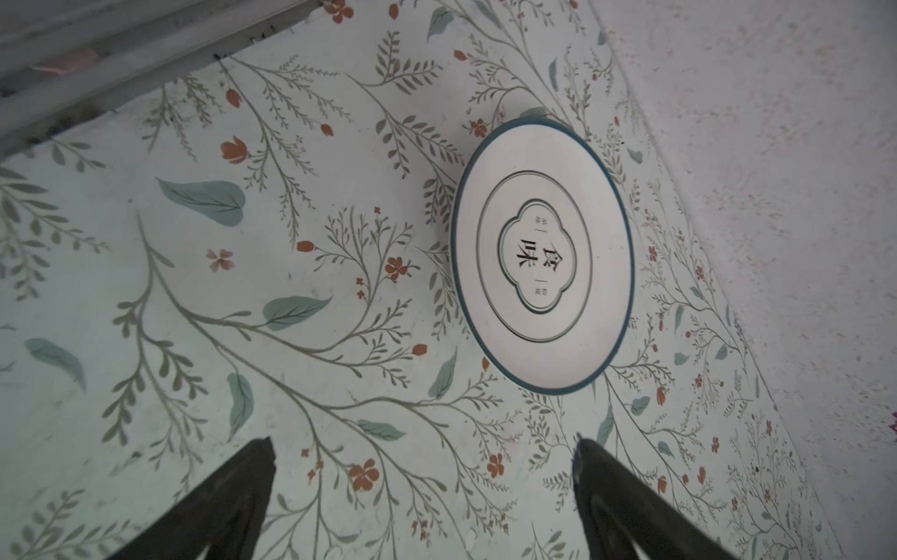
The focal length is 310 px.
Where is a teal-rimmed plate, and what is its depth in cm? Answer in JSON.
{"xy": [543, 265], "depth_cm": 22.4}
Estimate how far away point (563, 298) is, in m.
0.23
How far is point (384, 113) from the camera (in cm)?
18.5
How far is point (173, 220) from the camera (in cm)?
13.9
